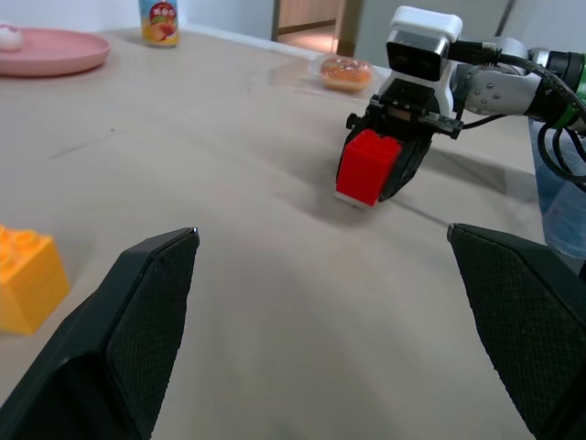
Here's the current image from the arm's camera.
With pixel columns counted from the left edge, is the yellow cube @ [33, 280]'s column minus the centre column negative or positive?
negative
If the yellow cube @ [33, 280] slid into the bun @ [342, 73], which way would the bun @ [342, 73] get knocked from the camera's view, left or right?
right
Turn the picture a quarter turn counterclockwise: would the can @ [159, 27] be above or below the bun @ [342, 73]?
below
